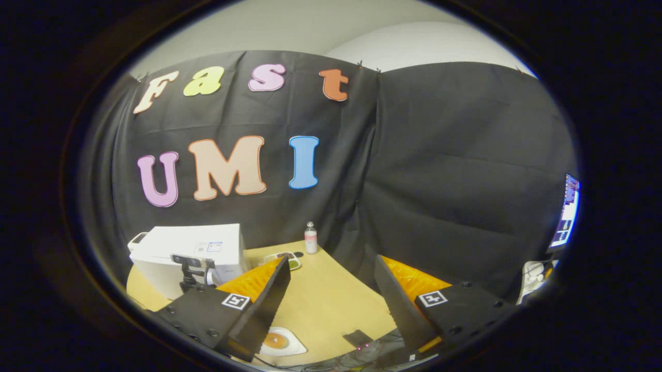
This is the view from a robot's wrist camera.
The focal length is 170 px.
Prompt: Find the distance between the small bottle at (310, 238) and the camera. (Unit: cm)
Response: 76.6 centimeters.

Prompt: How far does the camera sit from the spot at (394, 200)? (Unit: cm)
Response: 84.8 centimeters.

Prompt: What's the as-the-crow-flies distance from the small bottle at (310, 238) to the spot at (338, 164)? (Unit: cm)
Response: 47.4 centimeters.

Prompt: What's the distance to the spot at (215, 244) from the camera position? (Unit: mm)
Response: 399 millimeters.

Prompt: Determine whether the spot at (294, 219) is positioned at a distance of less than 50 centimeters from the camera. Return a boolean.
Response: False

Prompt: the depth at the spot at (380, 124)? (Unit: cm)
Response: 91.7 centimeters.

